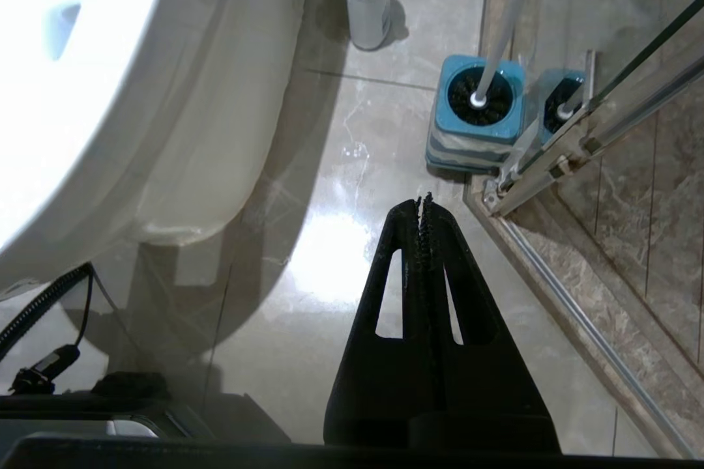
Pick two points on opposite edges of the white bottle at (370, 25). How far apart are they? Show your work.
Actual size ≈ 6.6 cm
Edges: (349, 25), (390, 25)
Apparent size = 390 - 349 = 41 px
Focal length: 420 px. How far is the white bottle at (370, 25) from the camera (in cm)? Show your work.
Depth = focal length × actual size / apparent size = 420 × 6.6 / 41 = 67.6 cm
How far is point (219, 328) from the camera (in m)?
0.637
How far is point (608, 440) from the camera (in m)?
0.586
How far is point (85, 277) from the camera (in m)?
0.655
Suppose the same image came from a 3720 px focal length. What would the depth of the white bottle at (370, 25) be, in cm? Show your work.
Depth = focal length × actual size / apparent size = 3720 × 6.6 / 41 = 598.8 cm
